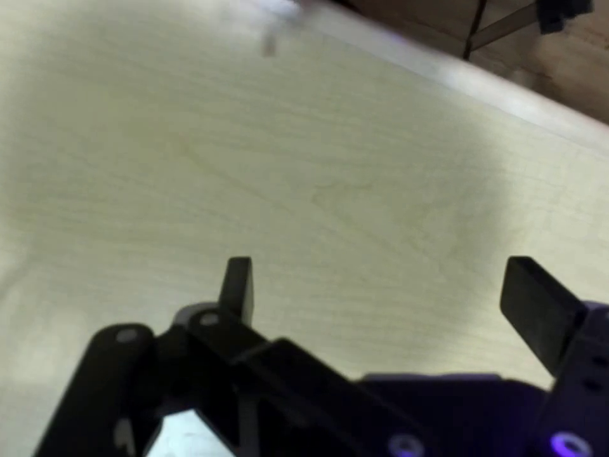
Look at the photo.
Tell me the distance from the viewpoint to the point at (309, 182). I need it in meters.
I'd estimate 0.319 meters.
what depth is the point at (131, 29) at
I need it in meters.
Roughly 0.286 meters from the viewpoint.
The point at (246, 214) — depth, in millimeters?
314 millimeters from the camera.
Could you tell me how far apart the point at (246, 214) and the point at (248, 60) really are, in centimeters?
Close to 10.0 centimeters.
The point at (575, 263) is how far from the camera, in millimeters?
It's about 365 millimeters away.
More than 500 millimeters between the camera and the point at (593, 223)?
No.
